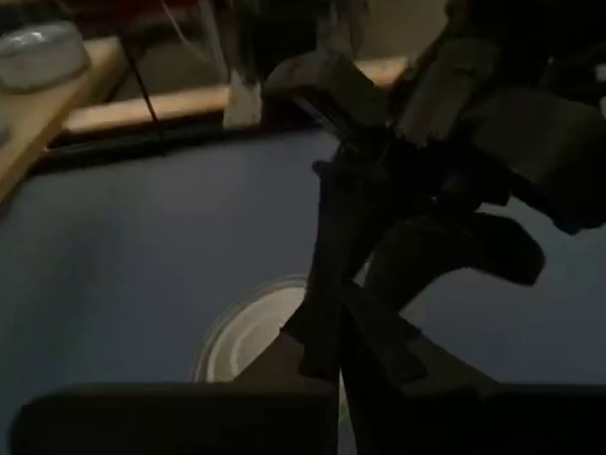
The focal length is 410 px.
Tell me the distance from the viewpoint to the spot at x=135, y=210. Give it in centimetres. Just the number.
45.8
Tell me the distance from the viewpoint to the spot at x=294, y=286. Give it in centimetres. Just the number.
34.1
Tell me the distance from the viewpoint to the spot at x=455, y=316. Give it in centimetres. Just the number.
29.9
